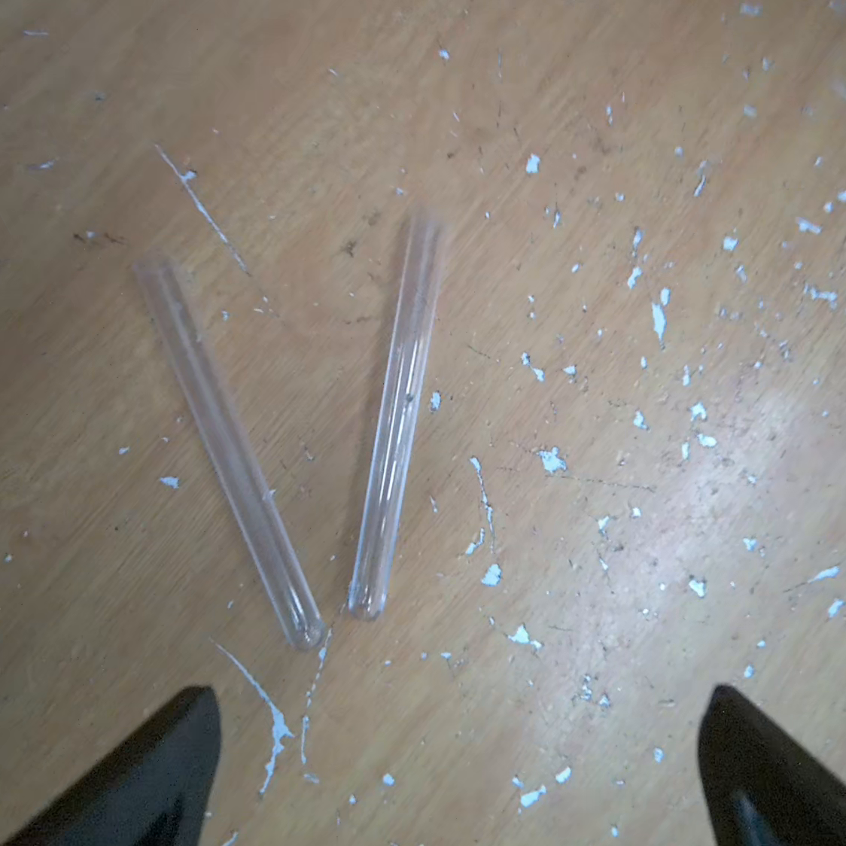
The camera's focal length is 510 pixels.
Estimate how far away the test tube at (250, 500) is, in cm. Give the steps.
Actual size ≈ 15.5 cm
Edge pixels: (148, 258), (313, 648)
Apparent size = √((313 − 148)² + (648 − 258)²) = 423 px
Distance from the camera = focal length × actual size ÷ apparent size = 510 × 15.5 ÷ 423 = 18.7 cm
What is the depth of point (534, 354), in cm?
21.1
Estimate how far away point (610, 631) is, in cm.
20.8
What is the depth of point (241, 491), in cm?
19.6
